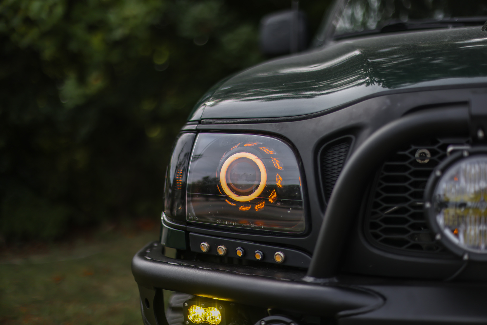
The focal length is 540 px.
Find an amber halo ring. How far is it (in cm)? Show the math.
Location: (260, 183)
Endpoints: (236, 200), (250, 153)
Apparent size = sqrt((250 - 236)^2 + (200 - 153)^2) = 49 px
True size: about 10.4 cm
Depth = focal length * true size / apparent size = 540 * 10.4 / 49 = 114.6 cm
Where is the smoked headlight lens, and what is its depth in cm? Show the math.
Location: (245, 183)
Endpoints: (189, 165), (302, 202)
Apparent size = sqrt((302 - 189)^2 + (202 - 165)^2) = 119 px
True size: about 25.2 cm
Depth = focal length * true size / apparent size = 540 * 25.2 / 119 = 114.4 cm
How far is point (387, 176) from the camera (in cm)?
104.1
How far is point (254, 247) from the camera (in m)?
1.134
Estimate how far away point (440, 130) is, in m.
0.954
